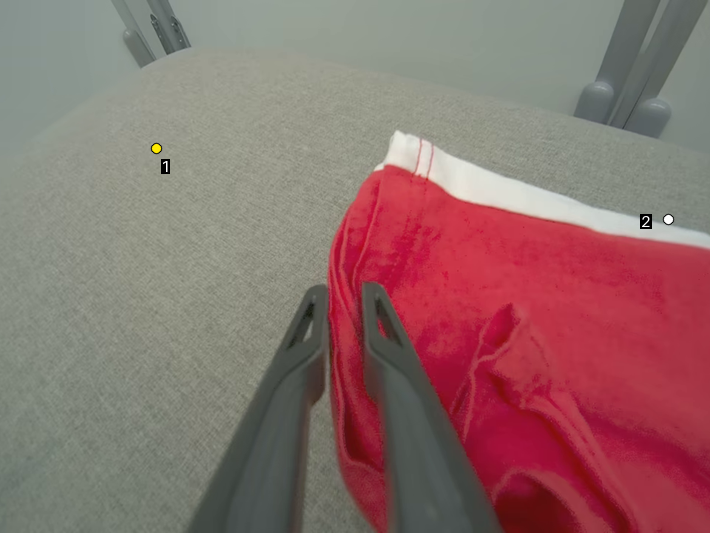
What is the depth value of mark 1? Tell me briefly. In camera coordinates, mark 1 has a depth of 12.0 inches.
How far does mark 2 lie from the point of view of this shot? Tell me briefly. The camera sees mark 2 at a depth of 7.9 inches.
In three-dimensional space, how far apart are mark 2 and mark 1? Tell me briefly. Mark 2 and mark 1 are 14.3 inches apart.
